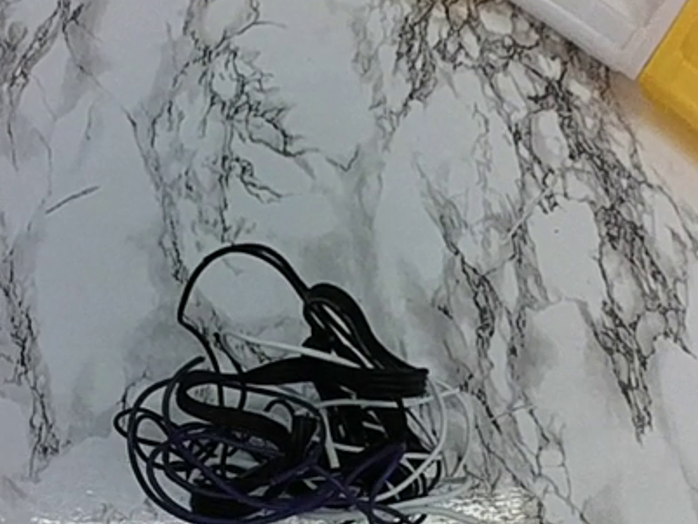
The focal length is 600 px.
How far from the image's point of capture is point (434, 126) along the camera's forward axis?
0.307 meters

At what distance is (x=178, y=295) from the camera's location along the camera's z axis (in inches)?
9.95

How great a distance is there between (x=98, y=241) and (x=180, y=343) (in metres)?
0.063

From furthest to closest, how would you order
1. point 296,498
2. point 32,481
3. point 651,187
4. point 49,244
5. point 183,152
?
point 651,187 > point 183,152 > point 49,244 > point 32,481 > point 296,498

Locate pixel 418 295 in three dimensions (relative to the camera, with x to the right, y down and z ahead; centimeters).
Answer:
(3.1, 1.5, 26.8)

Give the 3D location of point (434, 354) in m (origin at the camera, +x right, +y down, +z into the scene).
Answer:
(0.037, 0.040, 0.257)

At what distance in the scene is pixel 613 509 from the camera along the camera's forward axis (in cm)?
23.8

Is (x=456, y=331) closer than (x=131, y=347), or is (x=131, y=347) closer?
(x=131, y=347)

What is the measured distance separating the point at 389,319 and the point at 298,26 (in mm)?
178

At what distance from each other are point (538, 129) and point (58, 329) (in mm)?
265

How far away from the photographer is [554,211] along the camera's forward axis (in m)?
0.296

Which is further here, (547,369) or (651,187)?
(651,187)

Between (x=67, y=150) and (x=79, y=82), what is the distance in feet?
0.149

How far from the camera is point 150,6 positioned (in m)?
0.322

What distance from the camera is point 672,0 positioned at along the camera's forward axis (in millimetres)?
287

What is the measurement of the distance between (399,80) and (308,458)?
219mm

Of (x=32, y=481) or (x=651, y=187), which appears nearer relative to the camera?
(x=32, y=481)

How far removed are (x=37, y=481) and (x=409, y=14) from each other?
1.044 feet

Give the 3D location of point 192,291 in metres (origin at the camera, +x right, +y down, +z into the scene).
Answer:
(-0.068, 0.013, 0.254)

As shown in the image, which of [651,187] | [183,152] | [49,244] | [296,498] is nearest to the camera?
[296,498]

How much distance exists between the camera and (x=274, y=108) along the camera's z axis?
0.983 ft

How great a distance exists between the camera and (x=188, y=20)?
319 millimetres

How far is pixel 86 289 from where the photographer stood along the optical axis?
0.248 meters
